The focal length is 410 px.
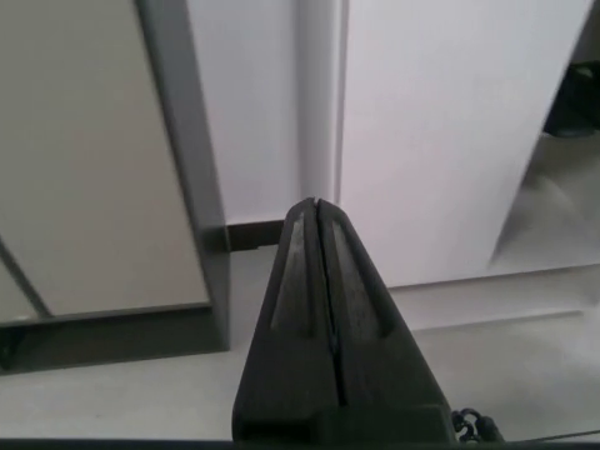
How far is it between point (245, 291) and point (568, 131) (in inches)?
20.47

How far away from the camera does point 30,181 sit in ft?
1.284

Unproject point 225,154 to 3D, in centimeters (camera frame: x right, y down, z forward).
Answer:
(-12.5, -11.7, 67.6)

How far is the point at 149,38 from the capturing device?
332 millimetres

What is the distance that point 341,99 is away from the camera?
15.23 inches

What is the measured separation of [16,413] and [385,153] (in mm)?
605

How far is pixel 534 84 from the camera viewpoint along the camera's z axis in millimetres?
406

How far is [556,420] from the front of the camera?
1.814 ft

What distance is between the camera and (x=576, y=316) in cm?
67.1

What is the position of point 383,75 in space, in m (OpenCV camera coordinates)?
(0.076, -0.137, 0.379)

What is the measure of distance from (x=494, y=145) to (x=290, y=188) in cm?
36.6

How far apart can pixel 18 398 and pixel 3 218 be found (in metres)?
0.313

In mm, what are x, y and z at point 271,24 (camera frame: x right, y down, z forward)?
(-40, -277, 564)

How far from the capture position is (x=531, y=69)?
39.7 cm

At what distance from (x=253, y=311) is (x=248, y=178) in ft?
0.756

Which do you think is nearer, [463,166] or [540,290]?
[463,166]

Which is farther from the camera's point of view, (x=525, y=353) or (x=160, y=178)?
(x=525, y=353)

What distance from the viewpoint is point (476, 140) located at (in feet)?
1.433

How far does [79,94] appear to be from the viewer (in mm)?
348

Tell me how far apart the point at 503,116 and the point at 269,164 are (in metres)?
0.378
